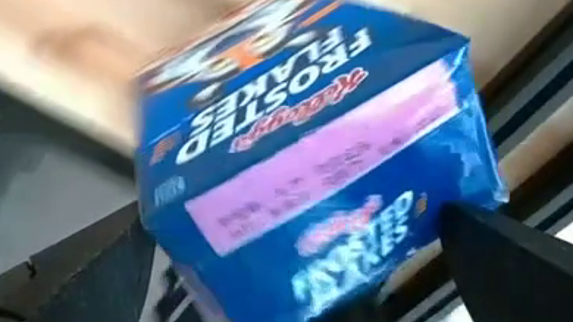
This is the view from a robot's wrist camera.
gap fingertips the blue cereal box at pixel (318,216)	16 millimetres
